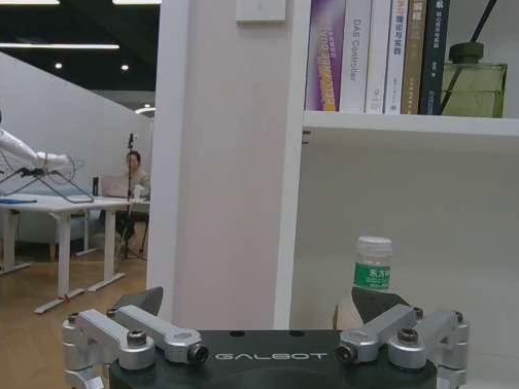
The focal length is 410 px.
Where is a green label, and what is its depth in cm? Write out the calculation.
Position in the image: (370, 276)
Endpoints: (354, 275), (388, 278)
Size in the image = sqrt((388 - 354)^2 + (278 - 275)^2) = 34 px
Physical size: about 3.8 cm
Distance from the camera = focal length * physical size / size in the image = 410 * 3.8 / 34 = 45.8 cm
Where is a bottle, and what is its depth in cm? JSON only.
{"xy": [374, 250], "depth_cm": 46.6}
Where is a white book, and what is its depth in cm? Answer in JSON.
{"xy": [357, 1], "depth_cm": 49.5}
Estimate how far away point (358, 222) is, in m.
0.683
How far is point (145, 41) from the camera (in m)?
6.524
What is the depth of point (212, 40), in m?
0.718
